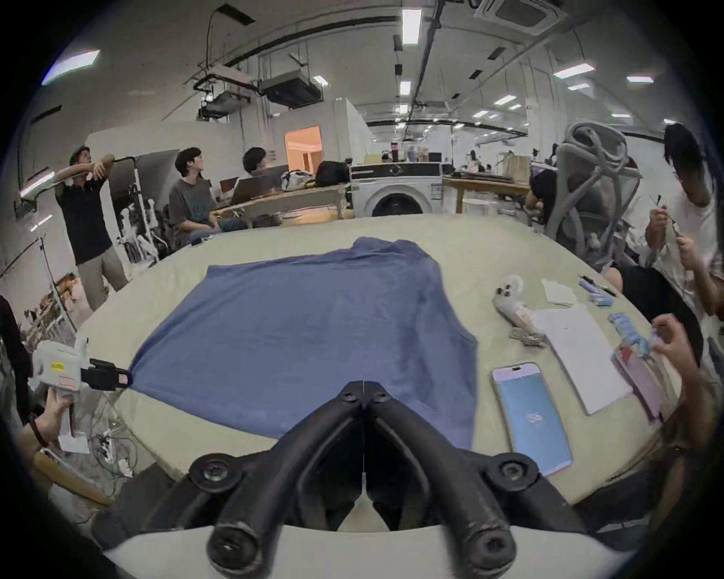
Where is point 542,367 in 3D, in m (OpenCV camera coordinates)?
(0.248, 0.107, 0.213)

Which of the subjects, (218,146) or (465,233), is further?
(218,146)

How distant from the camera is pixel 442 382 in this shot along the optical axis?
22.7cm

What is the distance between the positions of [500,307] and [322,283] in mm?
354

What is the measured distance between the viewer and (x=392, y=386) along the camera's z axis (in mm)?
235

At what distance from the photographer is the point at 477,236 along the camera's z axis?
27.28 inches

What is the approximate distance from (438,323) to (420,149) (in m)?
1.378

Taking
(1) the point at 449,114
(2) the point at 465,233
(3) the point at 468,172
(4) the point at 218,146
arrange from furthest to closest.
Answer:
(1) the point at 449,114 > (4) the point at 218,146 > (3) the point at 468,172 > (2) the point at 465,233

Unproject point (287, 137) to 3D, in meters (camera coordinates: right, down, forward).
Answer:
(-2.177, -4.442, 4.979)

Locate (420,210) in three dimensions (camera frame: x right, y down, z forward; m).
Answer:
(0.388, -0.528, 1.332)

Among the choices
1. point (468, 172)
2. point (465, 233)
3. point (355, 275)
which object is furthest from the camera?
point (468, 172)

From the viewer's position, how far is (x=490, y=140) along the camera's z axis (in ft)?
17.281

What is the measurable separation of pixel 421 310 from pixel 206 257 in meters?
0.913

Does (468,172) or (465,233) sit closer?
(465,233)

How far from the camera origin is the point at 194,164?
46.88 inches

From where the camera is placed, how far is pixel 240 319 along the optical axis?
373 mm

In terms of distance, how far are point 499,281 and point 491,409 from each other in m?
0.314

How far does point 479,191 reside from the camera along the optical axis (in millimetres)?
1170

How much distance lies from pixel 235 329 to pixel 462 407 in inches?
14.88

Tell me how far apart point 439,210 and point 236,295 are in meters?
1.292

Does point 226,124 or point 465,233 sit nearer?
point 465,233

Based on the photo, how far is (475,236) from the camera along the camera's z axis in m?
0.688

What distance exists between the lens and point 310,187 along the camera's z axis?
1.339 metres
